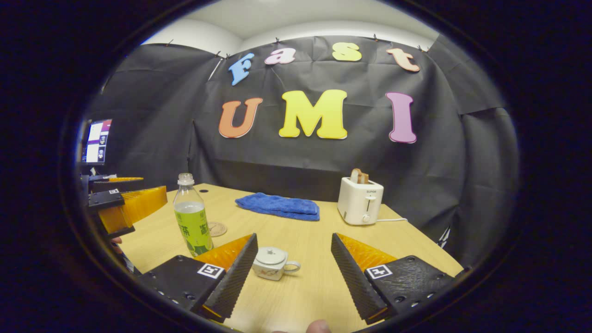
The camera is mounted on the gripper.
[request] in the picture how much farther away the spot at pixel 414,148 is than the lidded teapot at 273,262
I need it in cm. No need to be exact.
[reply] 36 cm
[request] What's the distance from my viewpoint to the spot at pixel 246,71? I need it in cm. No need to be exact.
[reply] 83 cm
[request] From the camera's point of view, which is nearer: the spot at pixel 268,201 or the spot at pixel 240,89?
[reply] The spot at pixel 268,201
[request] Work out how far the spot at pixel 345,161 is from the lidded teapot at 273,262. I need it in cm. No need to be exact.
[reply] 60 cm
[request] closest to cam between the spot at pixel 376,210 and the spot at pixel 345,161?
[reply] The spot at pixel 376,210
